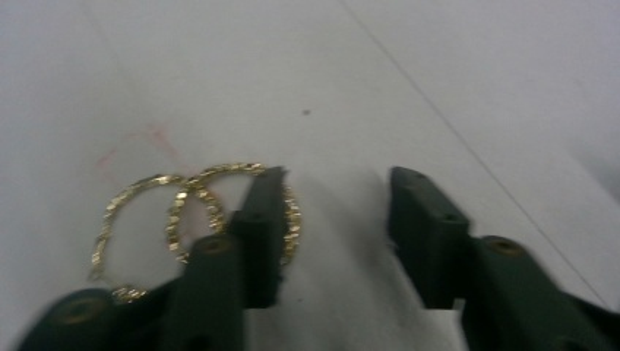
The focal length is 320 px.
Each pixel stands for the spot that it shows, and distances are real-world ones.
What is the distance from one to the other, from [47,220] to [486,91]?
0.168 m

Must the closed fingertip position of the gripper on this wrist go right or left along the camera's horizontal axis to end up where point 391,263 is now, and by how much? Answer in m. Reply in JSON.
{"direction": "right", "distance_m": 0.018}

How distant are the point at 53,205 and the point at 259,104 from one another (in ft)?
0.268

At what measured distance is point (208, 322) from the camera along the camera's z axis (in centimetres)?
5.0

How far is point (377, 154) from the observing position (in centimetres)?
11.6

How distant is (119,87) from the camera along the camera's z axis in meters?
0.123

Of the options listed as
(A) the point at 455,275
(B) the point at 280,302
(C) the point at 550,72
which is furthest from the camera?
(C) the point at 550,72

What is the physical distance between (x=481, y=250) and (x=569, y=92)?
9.8 cm

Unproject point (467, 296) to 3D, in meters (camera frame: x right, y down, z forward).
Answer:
(0.034, 0.026, 0.068)

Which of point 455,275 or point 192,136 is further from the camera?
point 192,136

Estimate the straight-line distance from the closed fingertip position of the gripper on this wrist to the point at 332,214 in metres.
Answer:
0.007

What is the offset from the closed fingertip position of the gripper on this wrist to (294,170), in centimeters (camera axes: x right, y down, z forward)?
(-1.4, -0.8, 0.2)

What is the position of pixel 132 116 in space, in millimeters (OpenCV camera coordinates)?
(-67, -22, 120)

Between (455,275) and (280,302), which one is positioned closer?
(455,275)

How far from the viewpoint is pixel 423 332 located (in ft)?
0.329

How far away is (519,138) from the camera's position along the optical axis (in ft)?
0.384

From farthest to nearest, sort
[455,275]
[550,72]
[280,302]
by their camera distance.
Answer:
[550,72]
[280,302]
[455,275]

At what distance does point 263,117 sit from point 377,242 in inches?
2.40

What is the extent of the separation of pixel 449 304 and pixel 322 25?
0.364ft

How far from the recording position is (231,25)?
0.130 meters

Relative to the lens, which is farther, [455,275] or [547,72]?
[547,72]

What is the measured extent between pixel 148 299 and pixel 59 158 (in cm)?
8.6

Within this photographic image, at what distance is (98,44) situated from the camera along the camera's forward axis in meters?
0.128

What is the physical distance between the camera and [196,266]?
0.062m

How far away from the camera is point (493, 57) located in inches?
4.96

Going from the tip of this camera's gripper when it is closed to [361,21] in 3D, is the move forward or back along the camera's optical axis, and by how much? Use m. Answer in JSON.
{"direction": "forward", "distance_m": 0.018}

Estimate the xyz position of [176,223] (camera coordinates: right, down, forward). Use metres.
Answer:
(-0.046, 0.017, 0.110)
